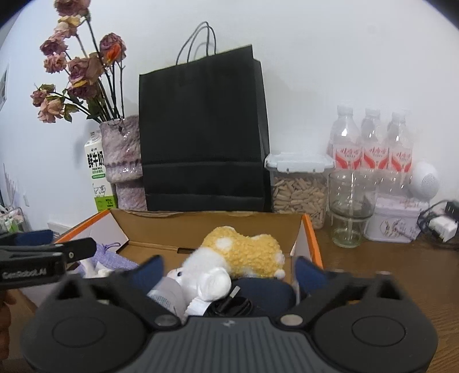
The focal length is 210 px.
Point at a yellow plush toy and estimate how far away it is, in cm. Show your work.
Position in the image: (243, 252)
Endpoints: (214, 252), (282, 252)
Size in the image = 282 - 214 = 68 px
Physical size: about 8.0 cm
Distance = focal length * physical size / size in the image = 210 * 8.0 / 68 = 24.7 cm
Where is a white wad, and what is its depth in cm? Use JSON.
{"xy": [213, 283], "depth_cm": 17.5}
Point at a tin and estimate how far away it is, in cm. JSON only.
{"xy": [392, 221], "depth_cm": 28.6}
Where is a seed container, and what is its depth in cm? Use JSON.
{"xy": [299, 189], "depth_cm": 34.8}
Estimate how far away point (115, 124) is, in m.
0.39
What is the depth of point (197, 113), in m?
0.35
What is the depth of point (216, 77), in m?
0.32
